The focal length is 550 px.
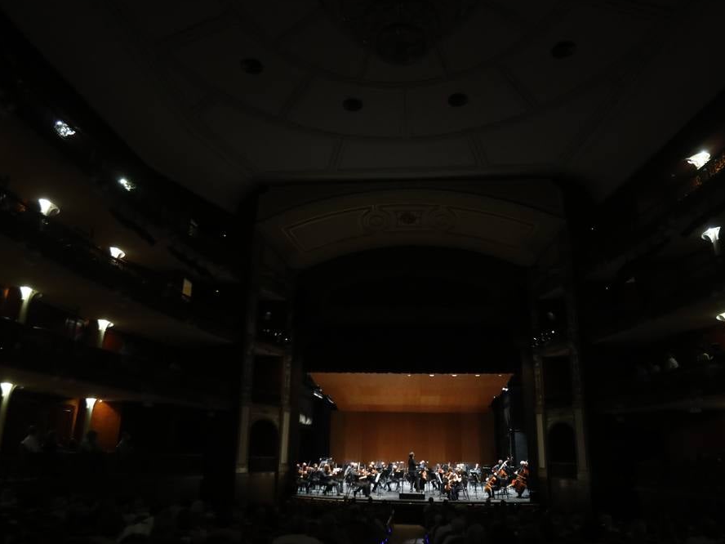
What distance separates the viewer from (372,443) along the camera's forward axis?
109ft

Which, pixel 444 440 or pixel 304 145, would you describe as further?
pixel 444 440

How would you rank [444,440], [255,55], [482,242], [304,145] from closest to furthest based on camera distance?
1. [255,55]
2. [304,145]
3. [482,242]
4. [444,440]

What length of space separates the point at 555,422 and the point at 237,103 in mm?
14977

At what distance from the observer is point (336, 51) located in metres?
13.4

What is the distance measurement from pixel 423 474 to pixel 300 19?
16.1 meters

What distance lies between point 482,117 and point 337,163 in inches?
201

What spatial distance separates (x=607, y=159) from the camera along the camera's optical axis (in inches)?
685

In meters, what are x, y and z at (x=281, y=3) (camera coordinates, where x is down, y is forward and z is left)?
(-5.80, 12.10, 1.76)

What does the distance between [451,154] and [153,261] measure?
10.7m

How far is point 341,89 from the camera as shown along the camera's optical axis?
48.5ft

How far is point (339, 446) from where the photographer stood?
3296 centimetres

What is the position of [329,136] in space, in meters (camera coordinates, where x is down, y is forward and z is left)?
(-4.13, 16.87, 1.00)

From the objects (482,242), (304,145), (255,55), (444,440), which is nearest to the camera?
(255,55)

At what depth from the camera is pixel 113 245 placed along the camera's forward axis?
17.6 metres

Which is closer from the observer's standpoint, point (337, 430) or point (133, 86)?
point (133, 86)

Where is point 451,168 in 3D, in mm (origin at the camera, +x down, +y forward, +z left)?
(-3495, 18730, -3009)

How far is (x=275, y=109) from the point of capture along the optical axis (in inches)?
613

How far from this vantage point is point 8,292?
1498cm

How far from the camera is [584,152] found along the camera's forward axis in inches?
678

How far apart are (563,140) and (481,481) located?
1521 cm

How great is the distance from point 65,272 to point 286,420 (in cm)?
1024

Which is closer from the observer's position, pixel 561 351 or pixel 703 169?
pixel 703 169
